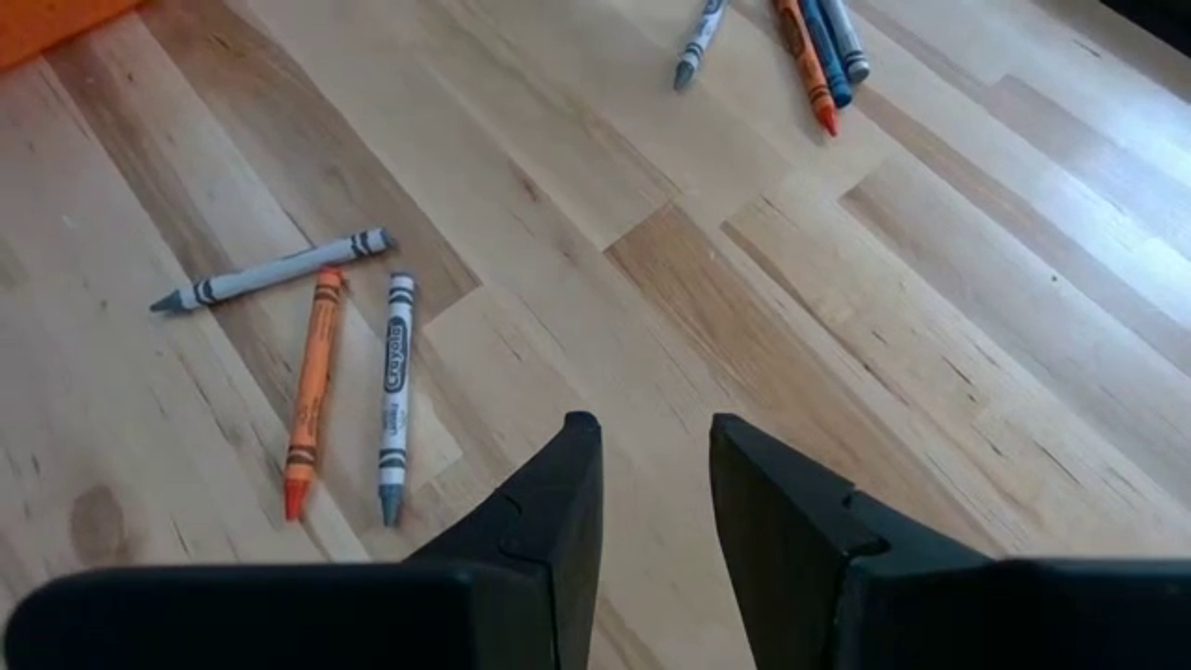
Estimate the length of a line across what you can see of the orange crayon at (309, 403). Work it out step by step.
Physical size ≈ 9.2 cm
Endpoints: (291, 520), (331, 269)
Size in pixels = √((331 − 291)² + (520 − 269)²) = 254 px
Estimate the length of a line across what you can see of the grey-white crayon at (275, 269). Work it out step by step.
Physical size ≈ 9.3 cm
Endpoints: (151, 309), (387, 235)
Size in pixels = √((387 − 151)² + (309 − 235)²) = 247 px
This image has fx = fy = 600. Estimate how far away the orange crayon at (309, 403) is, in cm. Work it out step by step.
Depth = focal length × physical size / size in pixels = 600 × 9.2 / 254 = 21.7 cm
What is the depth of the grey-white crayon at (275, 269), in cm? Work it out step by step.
Depth = focal length × physical size / size in pixels = 600 × 9.3 / 247 = 22.6 cm
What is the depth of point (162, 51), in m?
0.278
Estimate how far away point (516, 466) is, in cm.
21.0
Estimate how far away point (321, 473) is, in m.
0.208
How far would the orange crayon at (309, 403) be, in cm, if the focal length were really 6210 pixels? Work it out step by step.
Depth = focal length × physical size / size in pixels = 6210 × 9.2 / 254 = 224.9 cm
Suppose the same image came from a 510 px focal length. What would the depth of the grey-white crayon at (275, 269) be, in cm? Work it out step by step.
Depth = focal length × physical size / size in pixels = 510 × 9.3 / 247 = 19.2 cm
